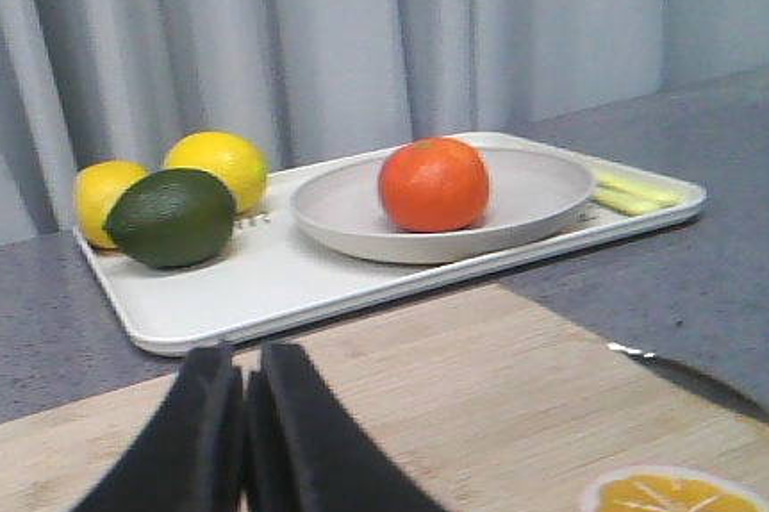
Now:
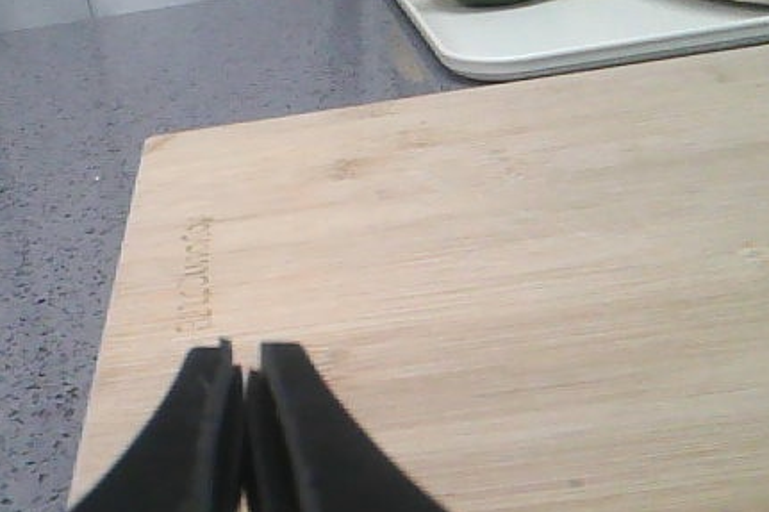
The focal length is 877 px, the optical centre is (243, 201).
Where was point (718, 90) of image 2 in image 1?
[350, 367]
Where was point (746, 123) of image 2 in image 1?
[371, 405]
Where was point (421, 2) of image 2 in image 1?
[113, 265]
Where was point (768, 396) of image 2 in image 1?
out of view
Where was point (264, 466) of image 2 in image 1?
on the gripper
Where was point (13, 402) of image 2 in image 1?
out of view
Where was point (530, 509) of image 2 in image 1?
out of view
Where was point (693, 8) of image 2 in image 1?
[336, 264]
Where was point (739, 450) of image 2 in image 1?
out of view
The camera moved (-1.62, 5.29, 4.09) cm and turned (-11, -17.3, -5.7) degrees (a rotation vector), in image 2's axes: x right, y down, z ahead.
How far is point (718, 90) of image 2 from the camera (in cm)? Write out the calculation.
In image 1: (350, 367)
Lens distortion: small
Without the rotation = (350, 367) rotated by (11, 17.3, 5.7) degrees = (623, 227)
Parallax in y = 227 - 90 = 137 px
Pixels from centre = 227 - 201 = 26 px
Depth = (focal length · move down - pixels from centre · move ahead) / parallax = (877 · 5.29 - 26 · 4.09) / 137 = (4639.33 - 106.34) / 137 = 4532.99 / 137 = 33.1 cm
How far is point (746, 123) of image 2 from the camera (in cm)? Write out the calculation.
In image 1: (371, 405)
Lens distortion: small
Without the rotation = (371, 405) rotated by (11, 17.3, 5.7) degrees = (641, 269)
Parallax in y = 269 - 123 = 146 px
Pixels from centre = 269 - 201 = 68 px
Depth = (focal length · move down - pixels from centre · move ahead) / parallax = (877 · 5.29 - 68 · 4.09) / 146 = (4639.33 - 278.12) / 146 = 4361.21 / 146 = 29.9 cm
